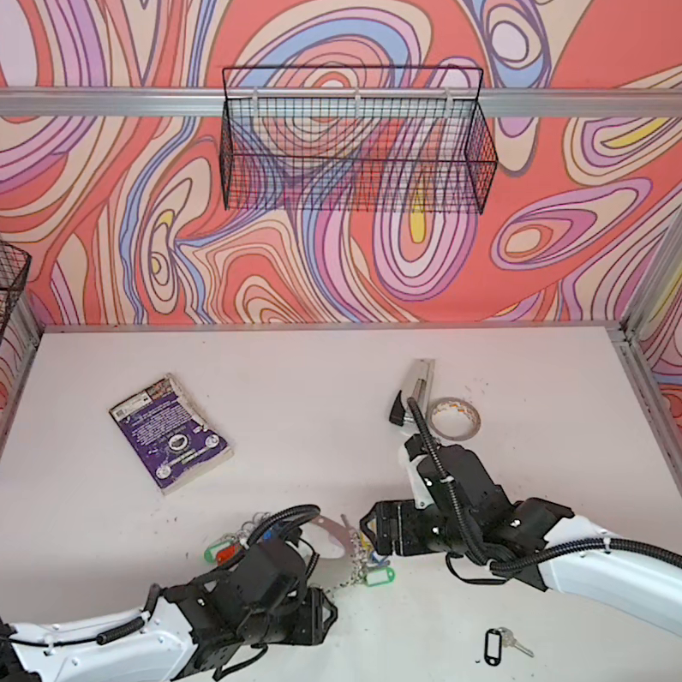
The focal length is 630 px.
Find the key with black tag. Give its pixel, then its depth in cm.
(495, 639), 85.6 cm
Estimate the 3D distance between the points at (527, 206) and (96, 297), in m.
0.818
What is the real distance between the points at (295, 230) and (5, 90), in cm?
49.2
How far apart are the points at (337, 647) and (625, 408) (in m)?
0.685
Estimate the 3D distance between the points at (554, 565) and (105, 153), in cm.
88.2
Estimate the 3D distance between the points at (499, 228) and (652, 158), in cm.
25.8
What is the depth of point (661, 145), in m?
1.012
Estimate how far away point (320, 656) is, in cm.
85.0
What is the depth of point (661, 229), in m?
1.130
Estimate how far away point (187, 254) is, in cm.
115.7
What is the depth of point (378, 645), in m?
0.855
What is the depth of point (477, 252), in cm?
116.4
